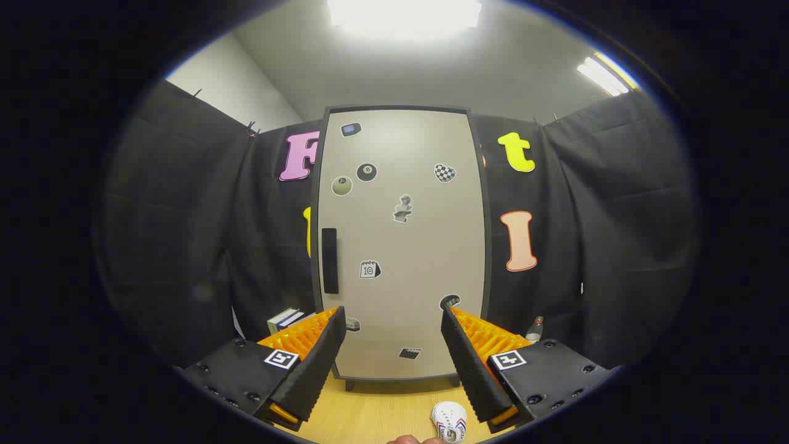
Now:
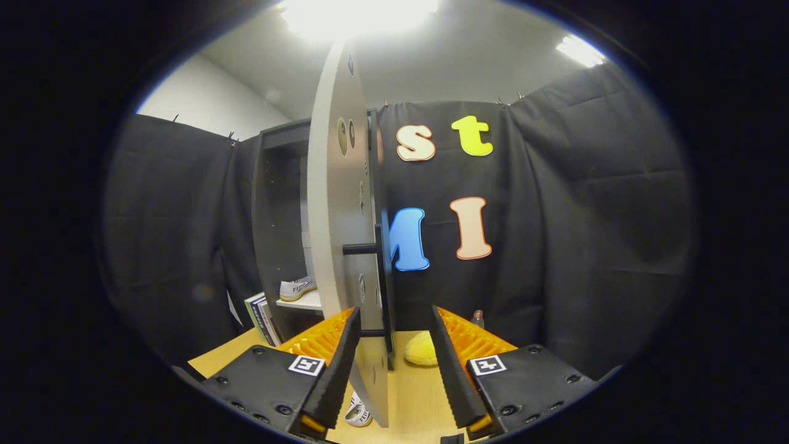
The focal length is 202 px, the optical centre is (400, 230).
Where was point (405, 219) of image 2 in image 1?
hidden
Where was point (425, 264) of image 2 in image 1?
hidden
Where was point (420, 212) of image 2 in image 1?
hidden
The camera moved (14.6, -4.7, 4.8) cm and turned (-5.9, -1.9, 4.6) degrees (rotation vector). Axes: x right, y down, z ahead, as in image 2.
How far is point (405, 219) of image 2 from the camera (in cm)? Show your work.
Same point in image 1: hidden, so can't triangulate
Estimated depth ≈ 94.0 cm
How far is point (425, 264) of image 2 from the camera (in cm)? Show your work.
Same point in image 1: hidden, so can't triangulate
Estimated depth ≈ 93.2 cm
